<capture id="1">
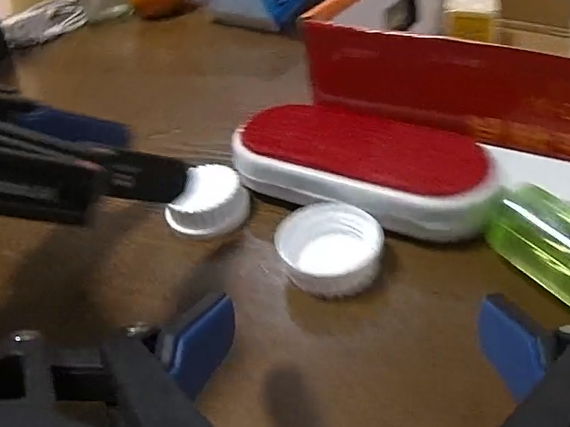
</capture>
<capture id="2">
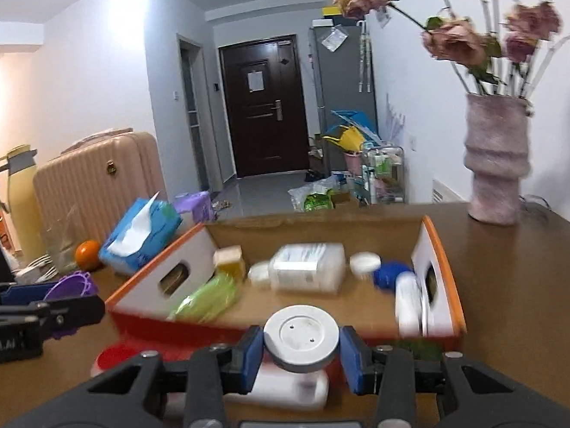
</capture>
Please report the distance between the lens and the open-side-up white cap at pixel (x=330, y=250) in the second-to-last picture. 20.6 centimetres
